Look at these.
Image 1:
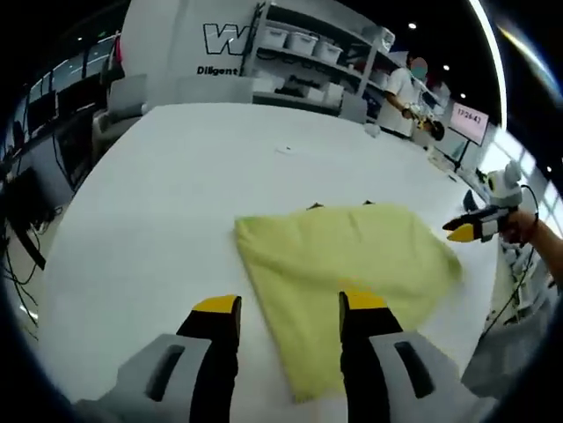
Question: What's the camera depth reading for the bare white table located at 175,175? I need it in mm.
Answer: about 276 millimeters

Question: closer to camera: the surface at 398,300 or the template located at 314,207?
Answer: the surface at 398,300

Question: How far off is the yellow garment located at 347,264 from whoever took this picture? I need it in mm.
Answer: about 213 millimeters

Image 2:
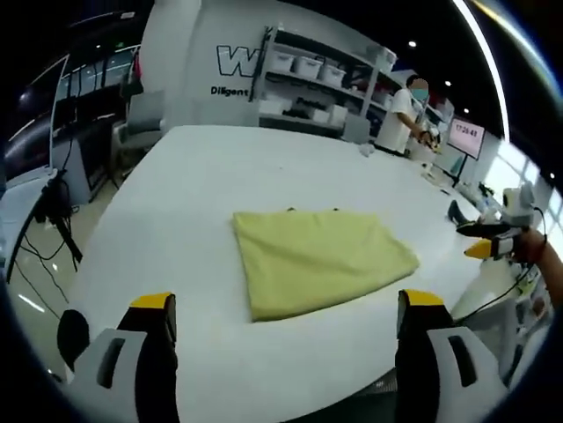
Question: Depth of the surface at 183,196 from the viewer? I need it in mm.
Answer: about 381 millimeters

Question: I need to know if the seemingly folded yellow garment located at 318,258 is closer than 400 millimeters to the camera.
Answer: yep

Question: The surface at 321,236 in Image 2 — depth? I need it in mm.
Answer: about 363 millimeters

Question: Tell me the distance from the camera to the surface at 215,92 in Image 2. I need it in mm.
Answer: about 2070 millimeters

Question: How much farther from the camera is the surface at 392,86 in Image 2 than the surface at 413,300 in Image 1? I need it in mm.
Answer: 2127 millimeters

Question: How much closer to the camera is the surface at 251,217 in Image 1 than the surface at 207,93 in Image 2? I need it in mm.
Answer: 1785 millimeters

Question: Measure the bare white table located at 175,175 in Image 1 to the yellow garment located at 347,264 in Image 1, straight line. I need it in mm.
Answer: about 300 millimeters

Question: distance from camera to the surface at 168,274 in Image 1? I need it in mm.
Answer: about 156 millimeters

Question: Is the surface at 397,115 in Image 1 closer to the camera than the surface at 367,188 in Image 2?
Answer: nope

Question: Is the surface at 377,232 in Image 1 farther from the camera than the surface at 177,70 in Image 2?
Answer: nope

